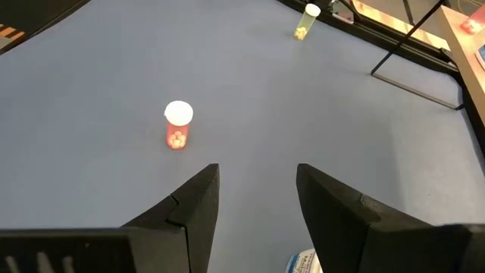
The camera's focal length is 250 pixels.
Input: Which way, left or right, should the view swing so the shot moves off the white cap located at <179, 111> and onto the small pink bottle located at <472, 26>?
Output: right
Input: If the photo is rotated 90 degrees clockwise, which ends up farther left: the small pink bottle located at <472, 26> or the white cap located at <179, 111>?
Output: the white cap
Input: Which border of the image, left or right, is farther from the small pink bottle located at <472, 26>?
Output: left
